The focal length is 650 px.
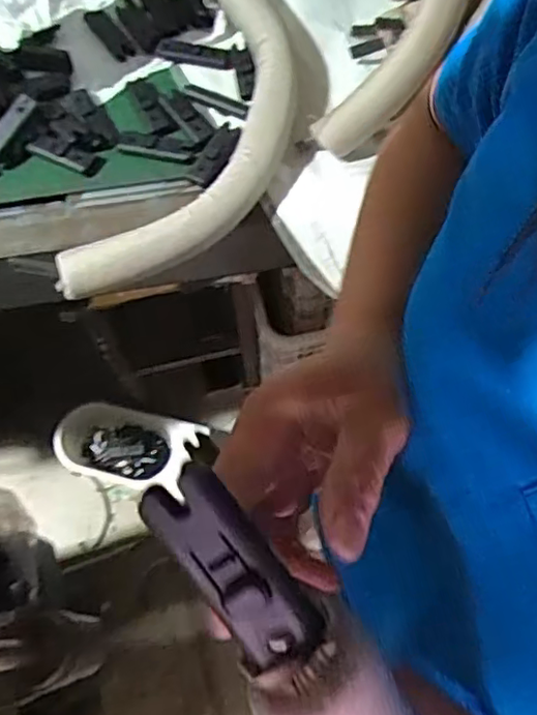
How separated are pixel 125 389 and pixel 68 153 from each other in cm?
86.5

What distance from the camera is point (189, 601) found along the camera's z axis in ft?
4.047

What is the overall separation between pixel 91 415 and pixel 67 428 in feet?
0.179

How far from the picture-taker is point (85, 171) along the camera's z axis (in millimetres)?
669

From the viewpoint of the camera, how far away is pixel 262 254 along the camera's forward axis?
26.47 inches

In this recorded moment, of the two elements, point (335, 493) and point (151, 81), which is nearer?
point (335, 493)

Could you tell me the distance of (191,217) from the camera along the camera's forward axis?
57.5cm

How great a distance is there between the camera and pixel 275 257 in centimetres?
68.6

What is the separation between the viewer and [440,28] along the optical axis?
580 millimetres

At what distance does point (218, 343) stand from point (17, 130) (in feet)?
2.163

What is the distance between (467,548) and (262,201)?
1.454 ft

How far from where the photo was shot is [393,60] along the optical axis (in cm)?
58.8

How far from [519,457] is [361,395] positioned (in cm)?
6.3

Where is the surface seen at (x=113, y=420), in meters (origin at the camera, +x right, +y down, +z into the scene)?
(-0.328, 0.133, 1.392)

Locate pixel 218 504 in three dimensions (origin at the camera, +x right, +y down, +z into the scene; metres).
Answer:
(-0.016, 0.047, 0.210)

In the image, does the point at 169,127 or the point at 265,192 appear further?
the point at 169,127

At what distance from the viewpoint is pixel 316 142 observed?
651mm

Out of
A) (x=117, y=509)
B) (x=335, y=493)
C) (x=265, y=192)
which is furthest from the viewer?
(x=117, y=509)

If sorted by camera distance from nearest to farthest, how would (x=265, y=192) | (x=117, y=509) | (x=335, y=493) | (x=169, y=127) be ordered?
1. (x=335, y=493)
2. (x=265, y=192)
3. (x=169, y=127)
4. (x=117, y=509)

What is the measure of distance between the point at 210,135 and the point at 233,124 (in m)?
0.027

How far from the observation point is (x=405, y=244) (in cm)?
38.7

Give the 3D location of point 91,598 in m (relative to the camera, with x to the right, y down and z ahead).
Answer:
(-0.303, 0.412, 1.143)

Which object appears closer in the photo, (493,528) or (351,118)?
(493,528)
